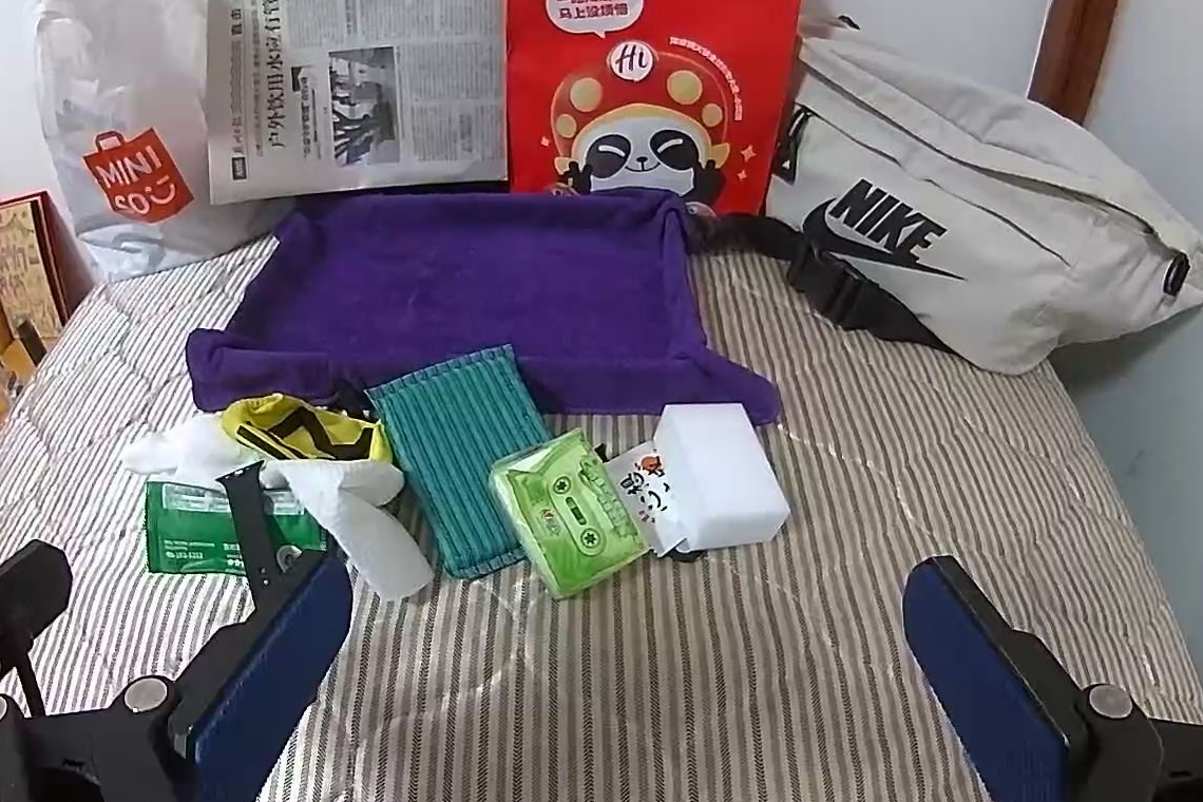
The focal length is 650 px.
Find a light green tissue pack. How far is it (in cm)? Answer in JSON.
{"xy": [578, 508], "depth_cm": 31.8}
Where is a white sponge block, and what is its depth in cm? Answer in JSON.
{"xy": [721, 471], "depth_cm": 34.4}
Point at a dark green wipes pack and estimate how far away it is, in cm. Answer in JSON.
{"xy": [193, 529], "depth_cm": 30.1}
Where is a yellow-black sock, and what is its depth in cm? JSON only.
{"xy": [304, 439], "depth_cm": 33.7}
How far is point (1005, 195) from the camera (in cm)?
40.4
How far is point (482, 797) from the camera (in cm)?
23.9
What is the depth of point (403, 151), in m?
0.512
